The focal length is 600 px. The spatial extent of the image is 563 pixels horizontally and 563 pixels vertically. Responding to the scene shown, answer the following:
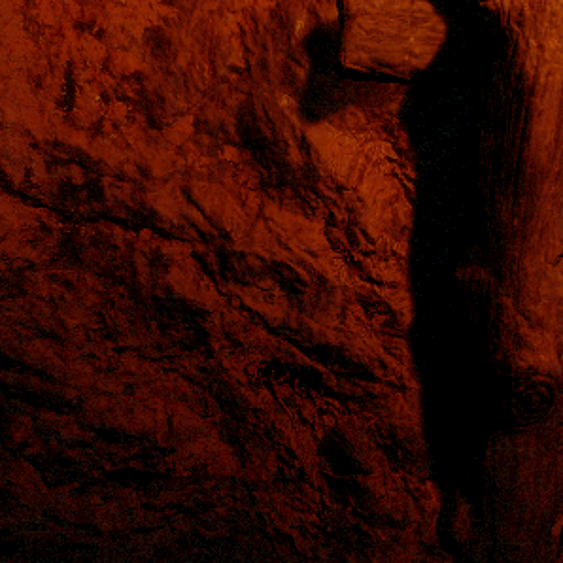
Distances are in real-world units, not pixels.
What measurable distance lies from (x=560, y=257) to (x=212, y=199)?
3.85 feet

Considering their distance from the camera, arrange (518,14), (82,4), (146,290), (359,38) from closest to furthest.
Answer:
(518,14)
(359,38)
(82,4)
(146,290)

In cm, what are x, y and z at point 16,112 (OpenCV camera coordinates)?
(-78, -49, 197)

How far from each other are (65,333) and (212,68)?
1.04 metres

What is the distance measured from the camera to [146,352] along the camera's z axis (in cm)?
225

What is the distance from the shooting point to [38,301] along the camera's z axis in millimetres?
2164

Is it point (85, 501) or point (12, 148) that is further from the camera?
point (85, 501)

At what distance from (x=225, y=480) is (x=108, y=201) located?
1.12m

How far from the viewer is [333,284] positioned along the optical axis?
2.14 meters

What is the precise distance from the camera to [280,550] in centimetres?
227

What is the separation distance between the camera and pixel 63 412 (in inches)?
88.7

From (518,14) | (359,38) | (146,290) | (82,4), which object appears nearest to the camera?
(518,14)

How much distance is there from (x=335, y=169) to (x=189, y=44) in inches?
24.5

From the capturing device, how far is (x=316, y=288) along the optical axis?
216 cm

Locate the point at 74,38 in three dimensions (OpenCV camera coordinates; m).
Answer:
(-0.62, -0.73, 2.01)

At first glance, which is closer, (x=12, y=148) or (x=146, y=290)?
(x=12, y=148)

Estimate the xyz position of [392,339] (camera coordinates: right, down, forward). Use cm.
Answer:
(40, 21, 210)

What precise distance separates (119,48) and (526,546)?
81.0 inches

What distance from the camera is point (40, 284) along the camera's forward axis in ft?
7.05

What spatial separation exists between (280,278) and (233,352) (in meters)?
0.34

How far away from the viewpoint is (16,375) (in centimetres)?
219

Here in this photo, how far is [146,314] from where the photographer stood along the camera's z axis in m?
2.24
